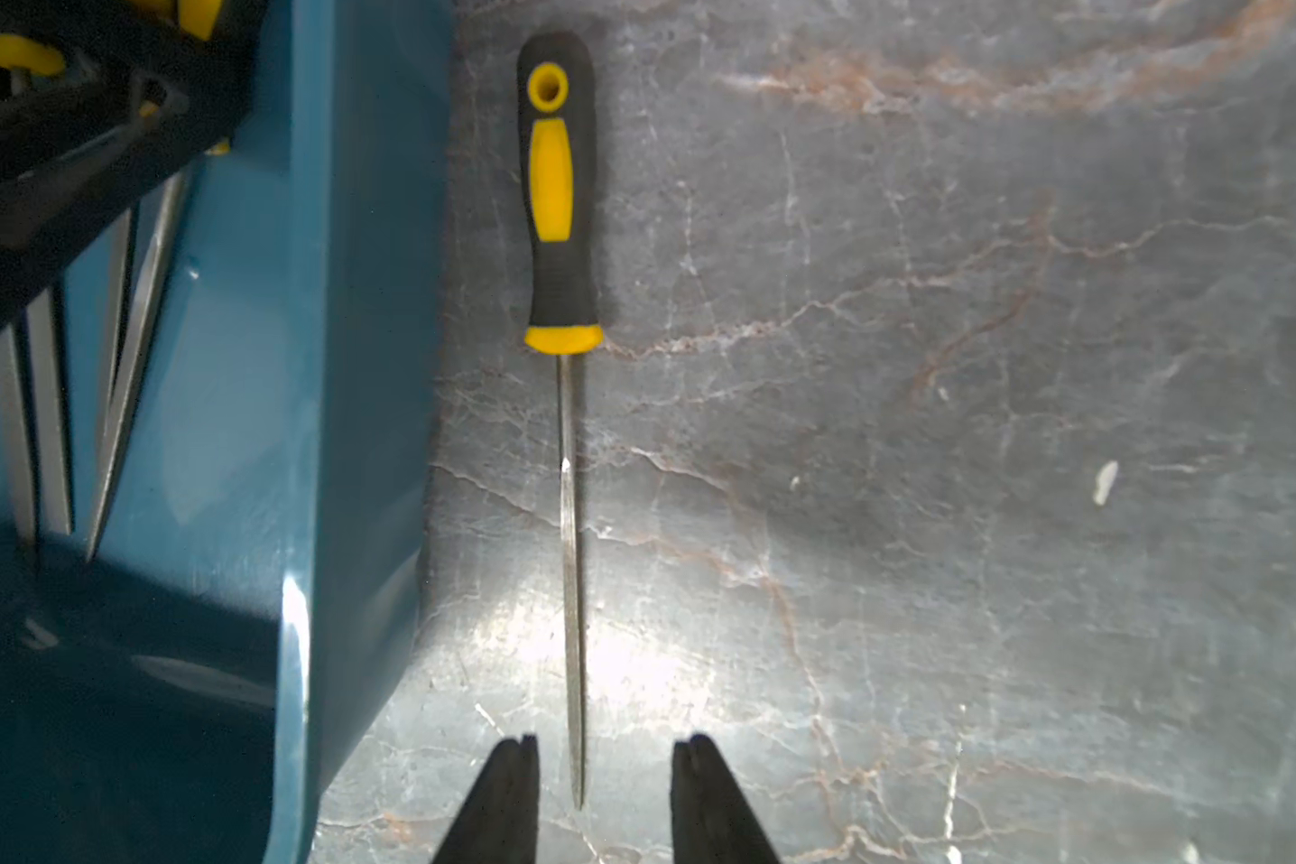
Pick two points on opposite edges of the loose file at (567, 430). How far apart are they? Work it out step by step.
Real size: about 17.4 cm
Edges: (554, 31), (580, 807)
Size in pixels = sqrt((580 - 554)^2 + (807 - 31)^2) = 776 px
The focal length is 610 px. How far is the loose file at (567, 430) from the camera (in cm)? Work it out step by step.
Distance from the camera = focal length * real size / size in pixels = 610 * 17.4 / 776 = 13.7 cm
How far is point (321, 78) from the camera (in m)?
0.079
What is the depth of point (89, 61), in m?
0.131
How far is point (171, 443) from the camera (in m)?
0.166
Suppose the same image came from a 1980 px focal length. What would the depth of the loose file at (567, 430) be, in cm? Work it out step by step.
Distance from the camera = focal length * real size / size in pixels = 1980 * 17.4 / 776 = 44.4 cm
